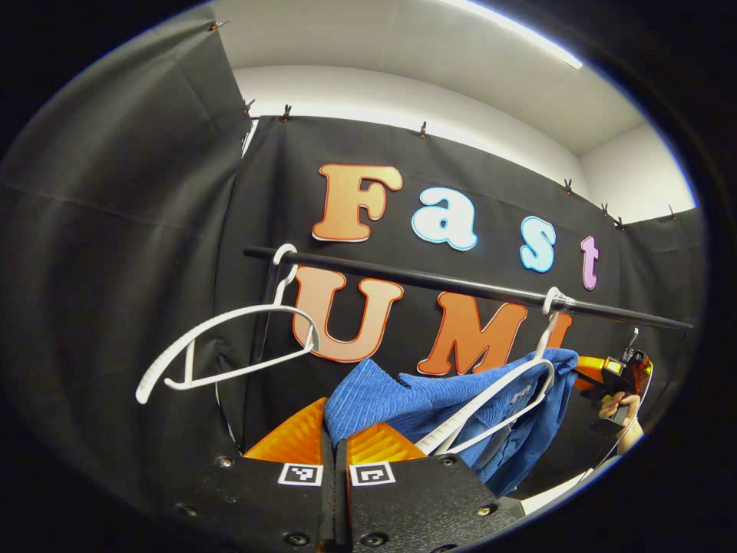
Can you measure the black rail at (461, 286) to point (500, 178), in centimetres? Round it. 80 cm
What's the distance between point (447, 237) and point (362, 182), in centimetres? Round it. 34 cm
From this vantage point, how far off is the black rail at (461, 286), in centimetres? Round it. 25 cm
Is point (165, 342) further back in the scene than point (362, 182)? no
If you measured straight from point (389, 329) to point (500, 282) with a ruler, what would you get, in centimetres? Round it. 40 cm
